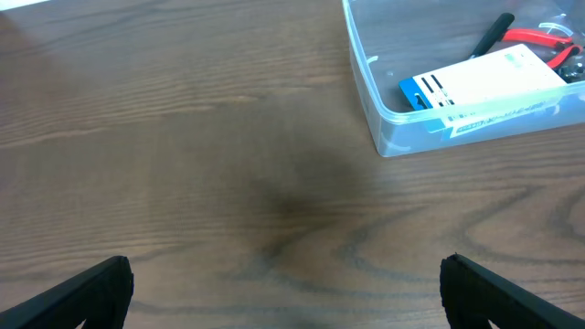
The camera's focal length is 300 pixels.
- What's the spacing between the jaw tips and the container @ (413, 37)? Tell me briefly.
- 0.417 metres.
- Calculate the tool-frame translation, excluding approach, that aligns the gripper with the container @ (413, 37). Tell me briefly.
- It's 0.166 metres right and 0.051 metres up.
